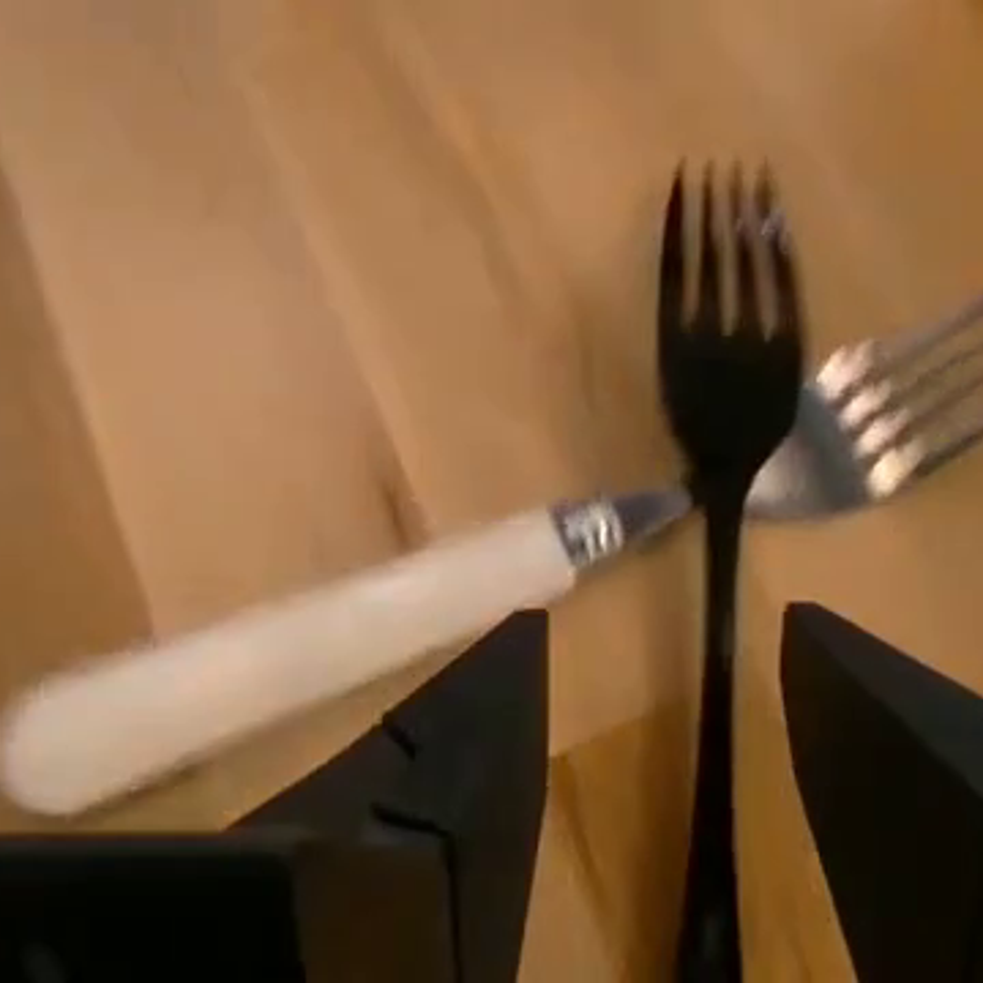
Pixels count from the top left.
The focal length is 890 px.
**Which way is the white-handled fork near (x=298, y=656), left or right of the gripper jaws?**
Left

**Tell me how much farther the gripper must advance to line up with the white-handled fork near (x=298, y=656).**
1.3 centimeters

